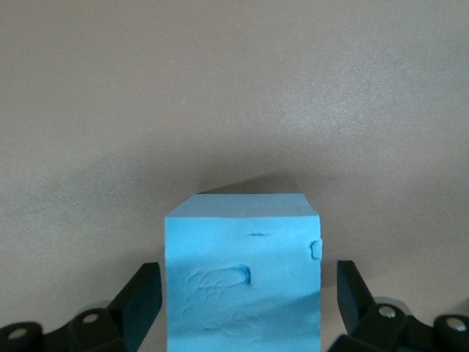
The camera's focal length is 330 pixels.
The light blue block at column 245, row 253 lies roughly 2 inches from the fingertips.
